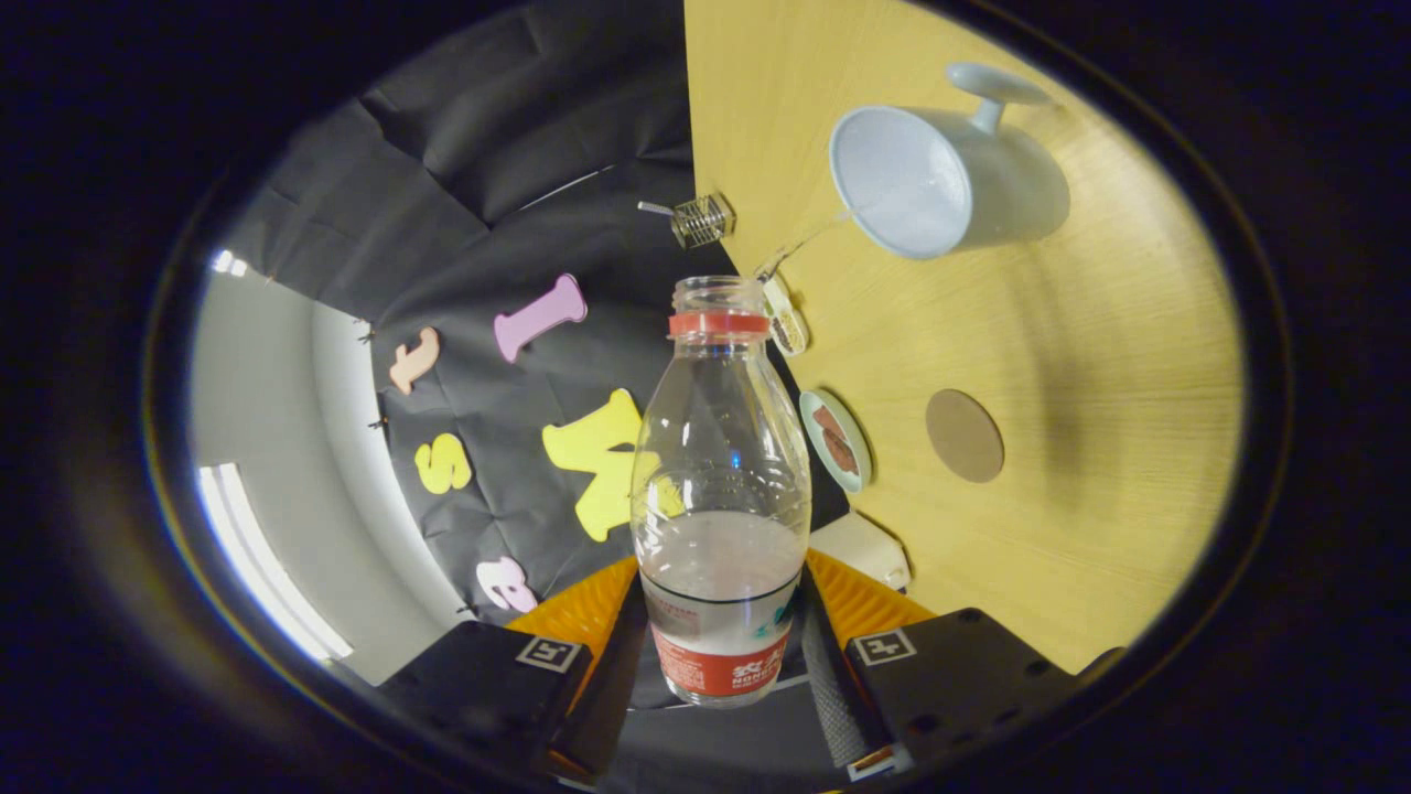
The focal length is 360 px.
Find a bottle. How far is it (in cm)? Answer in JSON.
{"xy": [722, 489], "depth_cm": 9.8}
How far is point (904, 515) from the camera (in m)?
0.53
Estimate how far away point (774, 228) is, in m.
0.51
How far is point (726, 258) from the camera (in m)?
0.82
